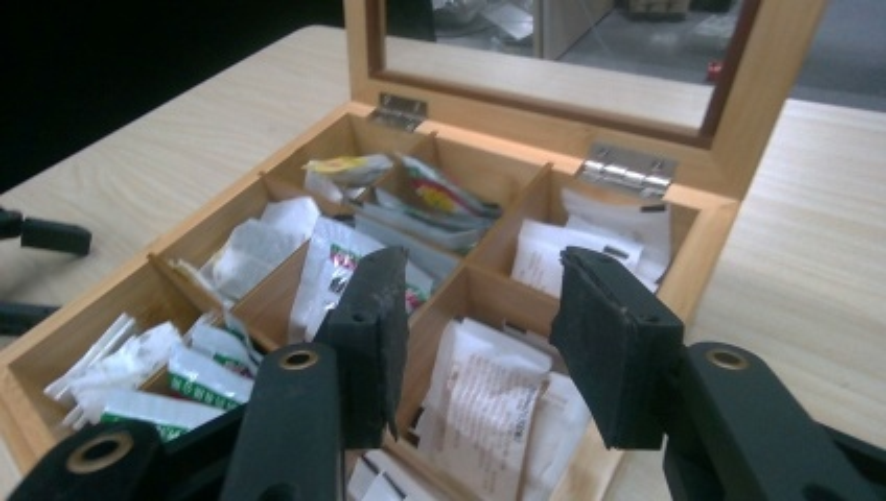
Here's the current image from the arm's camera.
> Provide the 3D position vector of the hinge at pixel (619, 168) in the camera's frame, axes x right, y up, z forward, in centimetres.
(8.0, 3.7, 20.5)
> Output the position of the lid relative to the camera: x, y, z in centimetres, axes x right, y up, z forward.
(5.7, 6.9, 21.7)
